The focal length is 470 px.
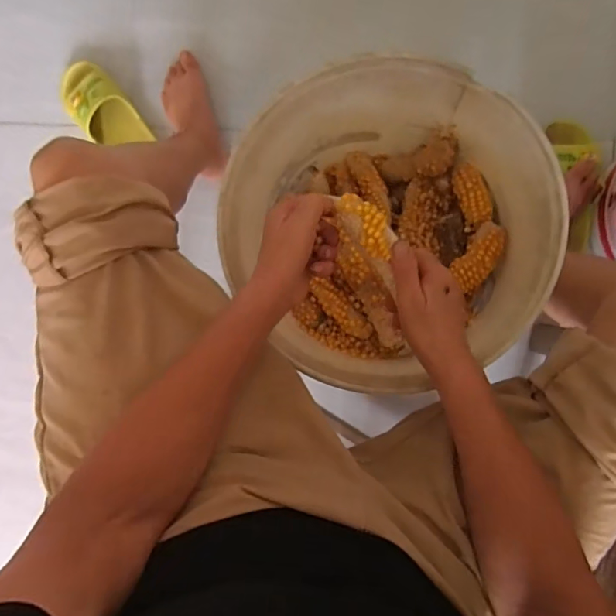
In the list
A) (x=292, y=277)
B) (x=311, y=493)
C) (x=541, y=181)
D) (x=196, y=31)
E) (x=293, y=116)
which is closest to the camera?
(x=311, y=493)

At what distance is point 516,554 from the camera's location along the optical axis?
1.019ft

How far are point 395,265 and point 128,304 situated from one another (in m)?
0.218

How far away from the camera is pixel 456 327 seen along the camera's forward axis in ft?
1.205

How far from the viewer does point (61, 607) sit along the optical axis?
24.4 cm

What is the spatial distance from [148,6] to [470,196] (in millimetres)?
626

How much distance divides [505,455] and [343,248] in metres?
0.289

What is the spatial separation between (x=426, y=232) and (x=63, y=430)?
1.436ft

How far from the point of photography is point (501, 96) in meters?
0.411

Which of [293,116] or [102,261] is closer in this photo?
[102,261]

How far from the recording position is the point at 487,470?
0.338m

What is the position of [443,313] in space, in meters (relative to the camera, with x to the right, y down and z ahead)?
(0.107, 0.004, 0.369)

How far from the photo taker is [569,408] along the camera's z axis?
13.88 inches

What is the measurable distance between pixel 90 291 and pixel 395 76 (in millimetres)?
334

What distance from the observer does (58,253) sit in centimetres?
38.7

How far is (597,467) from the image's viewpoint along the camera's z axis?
33.6cm

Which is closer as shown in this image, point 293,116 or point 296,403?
point 296,403

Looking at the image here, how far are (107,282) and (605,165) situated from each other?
758mm

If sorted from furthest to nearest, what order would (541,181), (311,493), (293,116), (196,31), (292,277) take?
(196,31)
(293,116)
(541,181)
(292,277)
(311,493)

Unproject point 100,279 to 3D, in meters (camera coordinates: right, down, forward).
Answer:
(-0.166, -0.023, 0.396)

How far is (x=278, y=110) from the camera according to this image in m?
0.444

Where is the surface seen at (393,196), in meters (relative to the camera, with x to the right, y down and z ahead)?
(0.118, -0.151, 0.640)

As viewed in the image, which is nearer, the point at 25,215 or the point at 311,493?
the point at 311,493
